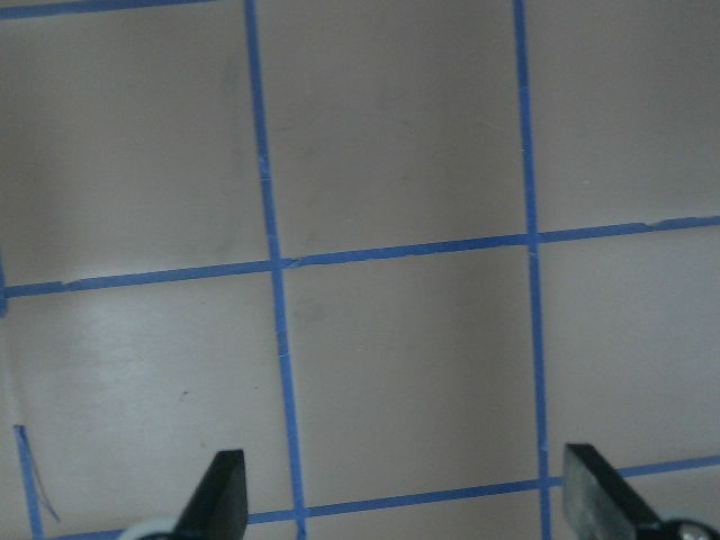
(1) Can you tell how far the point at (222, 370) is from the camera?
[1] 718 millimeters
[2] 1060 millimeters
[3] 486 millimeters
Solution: [3]
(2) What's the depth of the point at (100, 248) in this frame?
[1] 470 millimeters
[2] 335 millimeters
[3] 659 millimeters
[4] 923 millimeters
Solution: [1]
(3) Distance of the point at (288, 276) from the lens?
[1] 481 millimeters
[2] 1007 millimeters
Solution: [1]
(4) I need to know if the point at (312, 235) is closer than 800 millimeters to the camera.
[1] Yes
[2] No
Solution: [1]
